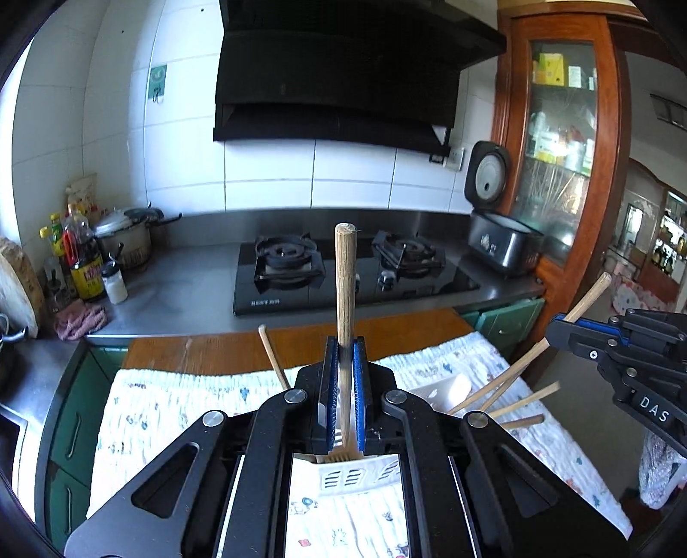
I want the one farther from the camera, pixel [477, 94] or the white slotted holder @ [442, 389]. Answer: pixel [477, 94]
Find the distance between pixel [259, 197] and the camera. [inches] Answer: 35.8in
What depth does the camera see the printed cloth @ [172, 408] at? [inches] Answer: 12.6in
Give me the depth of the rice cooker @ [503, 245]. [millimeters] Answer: 848mm
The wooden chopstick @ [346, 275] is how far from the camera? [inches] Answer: 3.8in
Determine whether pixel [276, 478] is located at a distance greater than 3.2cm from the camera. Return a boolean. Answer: true
